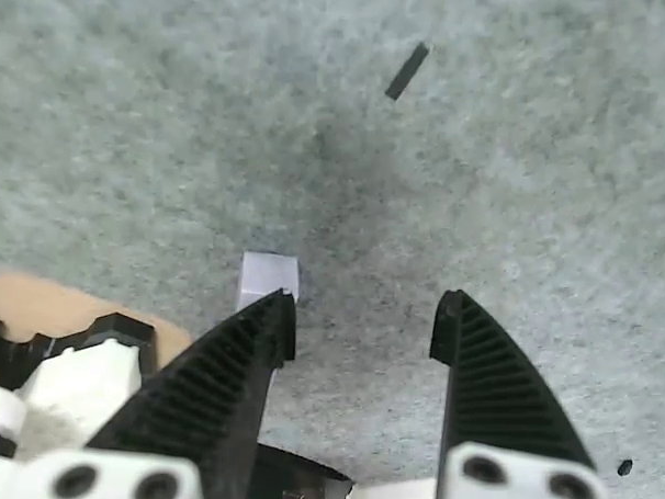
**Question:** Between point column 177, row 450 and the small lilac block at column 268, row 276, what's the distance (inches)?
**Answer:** I get 2.4 inches.

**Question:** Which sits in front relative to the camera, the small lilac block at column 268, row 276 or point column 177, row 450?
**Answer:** Should be point column 177, row 450.

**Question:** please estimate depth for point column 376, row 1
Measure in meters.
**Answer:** Approximately 0.091 meters.

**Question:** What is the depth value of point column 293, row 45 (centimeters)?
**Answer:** It's 9.6 centimeters away.

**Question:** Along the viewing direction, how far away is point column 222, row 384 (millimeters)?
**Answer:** It's about 100 millimeters away.

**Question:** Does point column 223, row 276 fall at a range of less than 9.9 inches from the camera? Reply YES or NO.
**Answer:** YES

